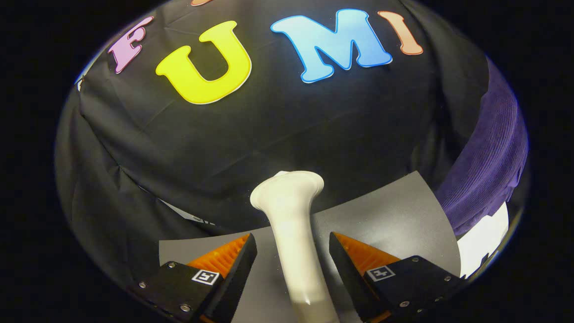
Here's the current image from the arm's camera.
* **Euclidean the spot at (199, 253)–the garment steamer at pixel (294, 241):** 18.4 cm
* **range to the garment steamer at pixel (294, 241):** 15.0 cm
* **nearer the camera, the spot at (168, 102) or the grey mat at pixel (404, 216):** the grey mat at pixel (404, 216)
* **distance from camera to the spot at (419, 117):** 62.0 cm
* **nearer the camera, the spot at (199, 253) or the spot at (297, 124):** the spot at (199, 253)
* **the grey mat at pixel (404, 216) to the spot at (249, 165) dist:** 61.1 cm
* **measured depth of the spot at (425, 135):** 71.3 cm
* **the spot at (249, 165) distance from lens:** 67.7 cm
